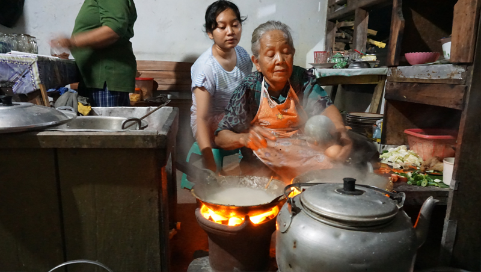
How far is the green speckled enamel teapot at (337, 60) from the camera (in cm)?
431.6
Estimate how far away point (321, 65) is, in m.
4.355
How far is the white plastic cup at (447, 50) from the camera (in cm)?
225.0
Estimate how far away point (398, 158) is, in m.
2.525
